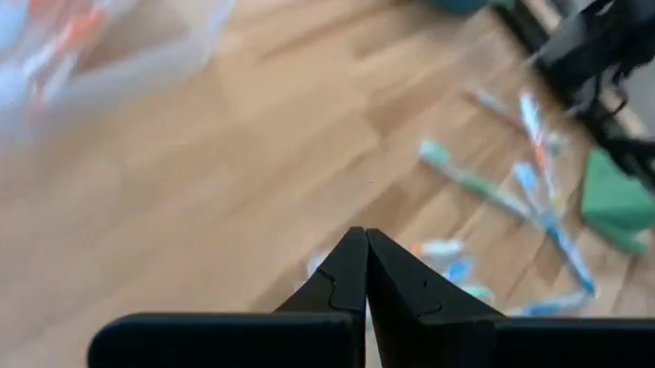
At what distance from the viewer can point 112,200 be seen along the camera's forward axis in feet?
0.823

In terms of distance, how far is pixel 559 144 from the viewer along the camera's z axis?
517 mm

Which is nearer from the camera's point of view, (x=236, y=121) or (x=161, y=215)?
(x=161, y=215)

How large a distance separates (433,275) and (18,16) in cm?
30.8

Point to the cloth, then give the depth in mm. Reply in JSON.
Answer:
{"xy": [617, 196], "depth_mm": 487}

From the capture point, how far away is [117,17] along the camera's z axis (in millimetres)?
276

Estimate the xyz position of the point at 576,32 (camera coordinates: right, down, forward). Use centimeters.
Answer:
(39.3, -23.9, 52.8)

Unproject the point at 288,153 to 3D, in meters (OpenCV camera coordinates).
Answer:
(-0.037, -0.029, 0.324)

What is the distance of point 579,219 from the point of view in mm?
478

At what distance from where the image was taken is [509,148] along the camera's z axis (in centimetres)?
46.4

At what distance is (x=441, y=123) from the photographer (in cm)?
42.4

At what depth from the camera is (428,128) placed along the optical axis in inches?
16.26

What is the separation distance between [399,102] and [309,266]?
0.227 metres

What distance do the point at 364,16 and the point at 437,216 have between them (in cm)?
26.9

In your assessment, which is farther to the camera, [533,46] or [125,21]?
[533,46]

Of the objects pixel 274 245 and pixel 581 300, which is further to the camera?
pixel 581 300

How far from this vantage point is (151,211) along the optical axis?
25.9 cm

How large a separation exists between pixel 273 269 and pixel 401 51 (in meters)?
0.322
